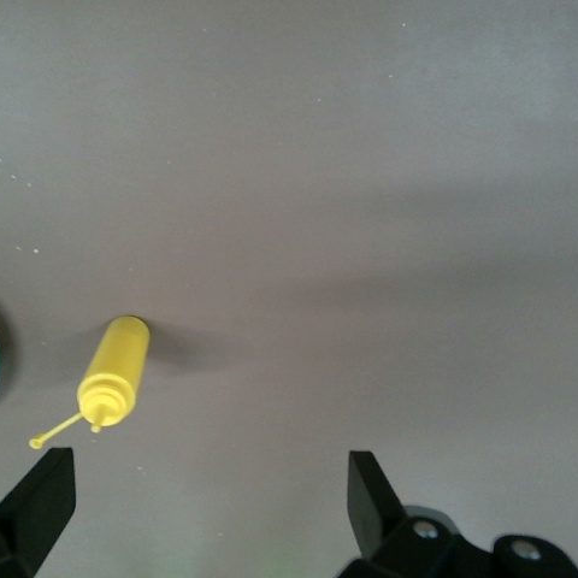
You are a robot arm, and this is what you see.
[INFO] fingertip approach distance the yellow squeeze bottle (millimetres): 216
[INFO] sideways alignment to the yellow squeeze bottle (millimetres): left: 103
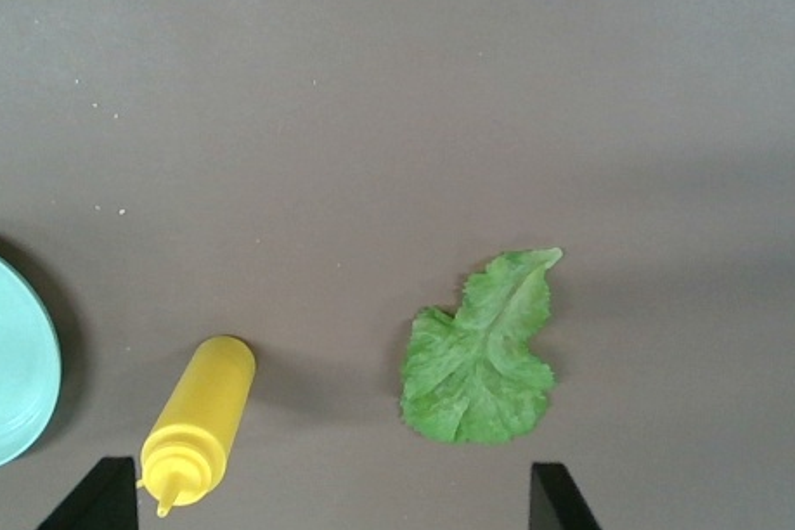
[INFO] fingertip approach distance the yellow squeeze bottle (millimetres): 187
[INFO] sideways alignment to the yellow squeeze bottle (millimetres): left: 94
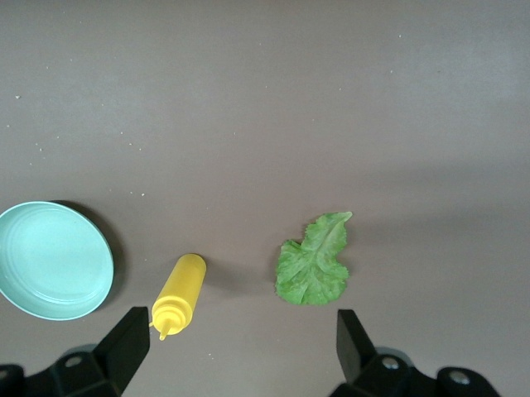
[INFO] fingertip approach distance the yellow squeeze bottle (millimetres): 186
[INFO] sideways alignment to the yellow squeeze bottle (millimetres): left: 91
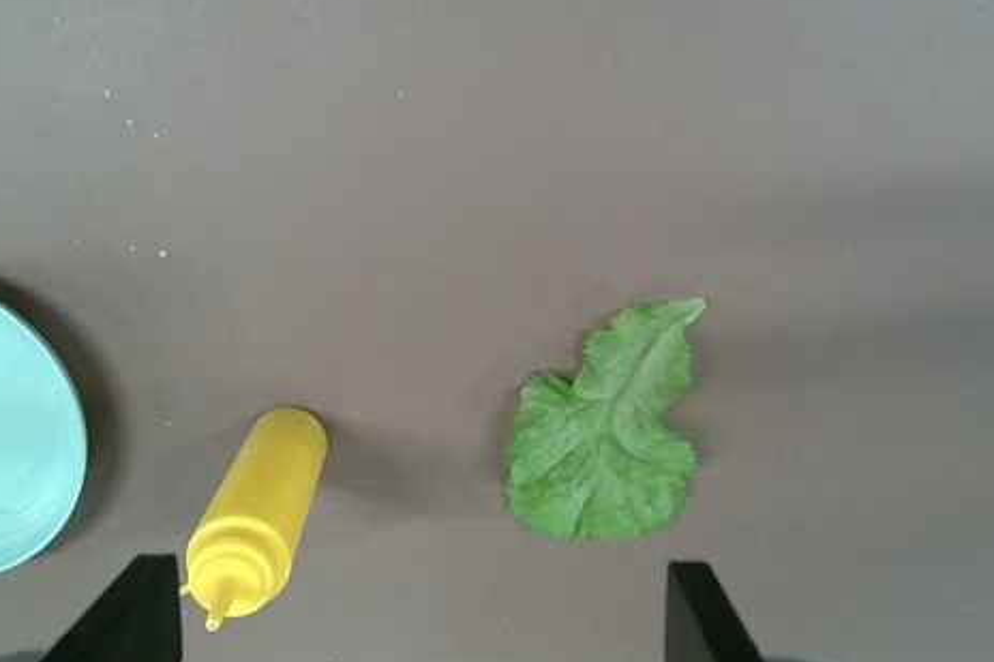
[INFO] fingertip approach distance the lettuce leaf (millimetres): 327
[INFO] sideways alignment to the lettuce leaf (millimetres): right: 84
